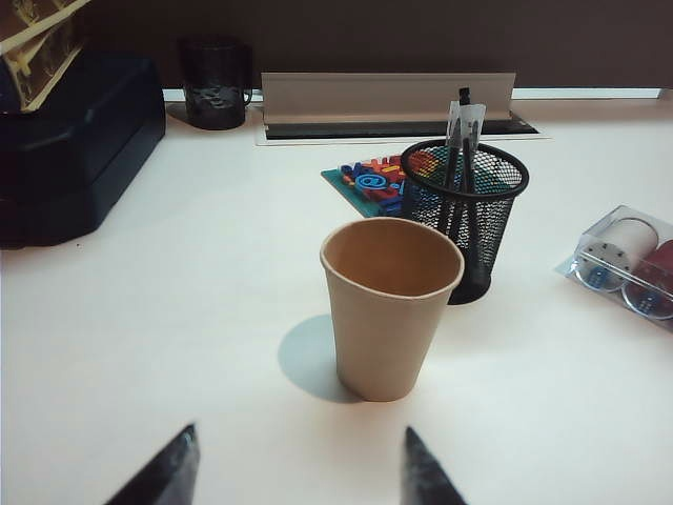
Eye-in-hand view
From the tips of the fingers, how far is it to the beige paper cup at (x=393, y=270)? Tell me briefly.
It's 8.2 inches.
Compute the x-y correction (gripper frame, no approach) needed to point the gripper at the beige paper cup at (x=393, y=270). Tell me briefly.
Move the gripper 1.5 inches right and 3.0 inches down.
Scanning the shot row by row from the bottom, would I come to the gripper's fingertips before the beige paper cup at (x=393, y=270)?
Yes.
